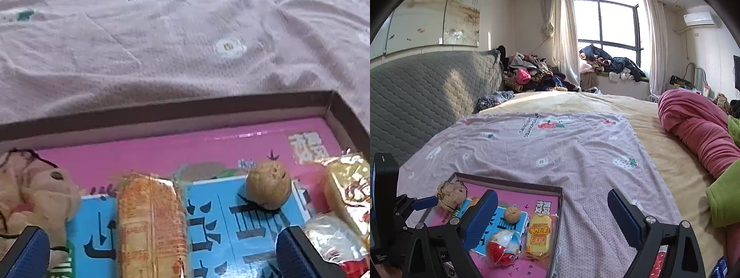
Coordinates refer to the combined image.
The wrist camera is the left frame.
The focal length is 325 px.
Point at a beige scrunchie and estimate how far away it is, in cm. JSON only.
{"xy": [9, 202], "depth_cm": 16.3}
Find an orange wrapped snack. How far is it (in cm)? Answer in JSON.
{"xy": [152, 236], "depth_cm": 17.8}
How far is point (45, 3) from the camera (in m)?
0.43
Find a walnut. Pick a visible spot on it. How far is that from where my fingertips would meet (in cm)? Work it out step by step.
Where the fingertips would meet: pixel (165, 226), depth ≈ 13.1 cm
Walnut: pixel (269, 186), depth ≈ 20.1 cm
Forward = object depth − fingertip depth = 20.1 − 13.1 = 7.0 cm
Right of the fingertips ≈ 6.7 cm
Down from the fingertips ≈ -0.6 cm
Total distance = √(forward² + right² + down²) = √(7.0² + 6.7² + (-0.6)²) = 9.7 cm
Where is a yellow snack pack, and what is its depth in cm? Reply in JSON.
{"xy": [363, 202], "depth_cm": 18.7}
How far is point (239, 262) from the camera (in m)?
0.19
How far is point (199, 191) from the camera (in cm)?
22.9
